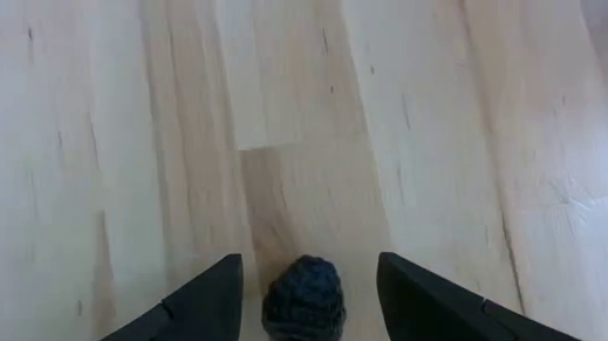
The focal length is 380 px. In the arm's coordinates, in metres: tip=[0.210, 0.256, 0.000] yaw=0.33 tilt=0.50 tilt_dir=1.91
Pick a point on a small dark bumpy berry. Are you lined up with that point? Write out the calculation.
Small dark bumpy berry: at (304, 314)
Spot straight below the gripper: (320, 274)
Gap right in the image ≈ -0.005 m
Gap up in the image ≈ -0.010 m
Image right, in the arm's axes = (cos(yaw), sin(yaw)) = (cos(0.33), sin(0.33)) = (0.946, 0.324)
Image up, in the arm's axes = (-sin(yaw), cos(yaw)) = (-0.324, 0.946)
Move = gap right × image right + gap up × image up = -0.005 × (0.946, 0.324) + (-0.010) × (-0.324, 0.946) = (-0.001, -0.011) m
New position = tip + move = (0.210, 0.256) + (-0.001, -0.011) = (0.209, 0.245) m
Length of the move = √((-0.001)² + (-0.011)²) = 0.011 m
Lined up (within 0.02 m)? 0.011 < 0.02, so yes
